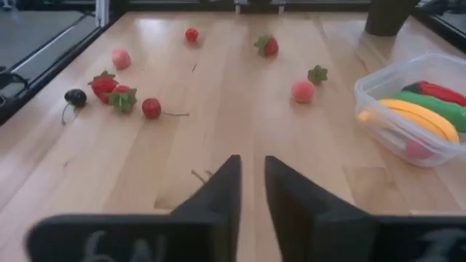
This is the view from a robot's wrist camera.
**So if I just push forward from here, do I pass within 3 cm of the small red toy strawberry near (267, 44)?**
No.

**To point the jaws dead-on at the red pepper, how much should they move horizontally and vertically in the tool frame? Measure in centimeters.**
Centering the claw on the red pepper means moving it 23.7 cm right and 0.2 cm up.

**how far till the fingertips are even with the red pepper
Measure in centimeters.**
The gripper's remaining advance to be level with the red pepper is 20.1 cm.

